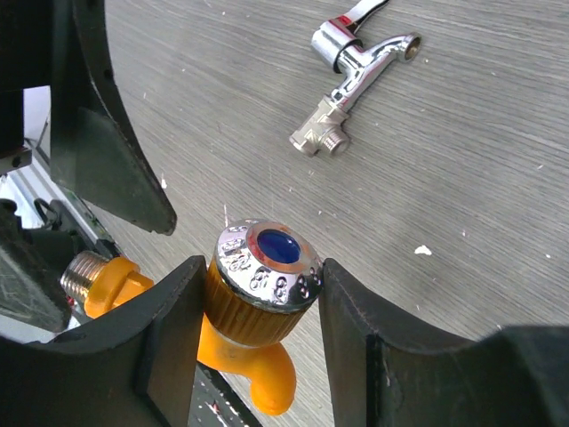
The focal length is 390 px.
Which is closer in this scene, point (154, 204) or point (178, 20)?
point (154, 204)

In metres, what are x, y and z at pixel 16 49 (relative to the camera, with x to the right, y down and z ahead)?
(-0.112, -0.068, 0.155)

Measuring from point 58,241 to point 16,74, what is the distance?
34.5 cm

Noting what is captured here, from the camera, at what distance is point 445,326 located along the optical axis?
24.4cm

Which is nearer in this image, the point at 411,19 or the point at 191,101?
the point at 411,19

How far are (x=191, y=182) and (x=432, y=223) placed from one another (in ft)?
0.778

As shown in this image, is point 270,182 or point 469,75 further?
point 270,182

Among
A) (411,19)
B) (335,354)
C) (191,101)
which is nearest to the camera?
(335,354)

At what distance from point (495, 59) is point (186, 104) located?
0.288m

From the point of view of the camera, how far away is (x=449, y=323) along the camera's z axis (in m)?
0.243

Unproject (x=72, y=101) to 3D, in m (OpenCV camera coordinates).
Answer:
(-0.099, -0.052, 0.176)

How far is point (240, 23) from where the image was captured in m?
0.376

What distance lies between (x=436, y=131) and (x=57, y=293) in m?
0.238

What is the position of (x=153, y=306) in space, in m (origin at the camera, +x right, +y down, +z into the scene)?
(-0.032, 0.023, 0.092)

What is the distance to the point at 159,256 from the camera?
406 mm

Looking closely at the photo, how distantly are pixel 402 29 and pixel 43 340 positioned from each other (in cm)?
57.3

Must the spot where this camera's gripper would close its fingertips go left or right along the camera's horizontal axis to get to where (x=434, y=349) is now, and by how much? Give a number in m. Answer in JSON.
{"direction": "right", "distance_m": 0.034}

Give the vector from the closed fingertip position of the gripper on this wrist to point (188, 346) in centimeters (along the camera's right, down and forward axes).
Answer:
(-1.9, 1.9, -3.7)

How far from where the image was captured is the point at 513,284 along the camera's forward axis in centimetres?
22.7

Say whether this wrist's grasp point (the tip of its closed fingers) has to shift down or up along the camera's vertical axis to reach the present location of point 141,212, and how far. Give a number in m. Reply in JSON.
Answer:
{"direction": "up", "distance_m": 0.021}

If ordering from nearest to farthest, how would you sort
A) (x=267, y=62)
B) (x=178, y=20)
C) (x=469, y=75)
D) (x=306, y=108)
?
(x=469, y=75)
(x=306, y=108)
(x=267, y=62)
(x=178, y=20)

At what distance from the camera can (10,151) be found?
0.602ft

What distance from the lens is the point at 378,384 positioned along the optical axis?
0.222 ft

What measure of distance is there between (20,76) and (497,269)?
0.268m

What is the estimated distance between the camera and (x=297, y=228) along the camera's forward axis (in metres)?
0.313

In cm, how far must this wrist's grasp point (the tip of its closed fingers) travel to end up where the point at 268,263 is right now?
3.0

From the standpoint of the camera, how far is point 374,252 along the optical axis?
275 mm
